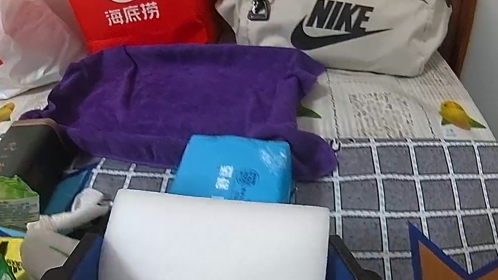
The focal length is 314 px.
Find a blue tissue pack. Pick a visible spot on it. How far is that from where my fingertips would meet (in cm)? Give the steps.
Where the fingertips would meet: at (215, 241), depth ≈ 12.9 cm
Blue tissue pack: at (236, 171), depth ≈ 23.6 cm
Forward = object depth - fingertip depth = 23.6 - 12.9 = 10.7 cm
Right of the fingertips ≈ 1.7 cm
Down from the fingertips ≈ -2.3 cm
Total distance = sqrt(forward^2 + right^2 + down^2) = sqrt(10.7^2 + 1.7^2 + (-2.3)^2) = 11.1 cm
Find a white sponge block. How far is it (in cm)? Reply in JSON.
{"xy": [213, 266], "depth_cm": 9.6}
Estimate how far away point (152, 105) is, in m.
0.409
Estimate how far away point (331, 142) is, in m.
0.311
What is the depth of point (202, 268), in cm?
9.6
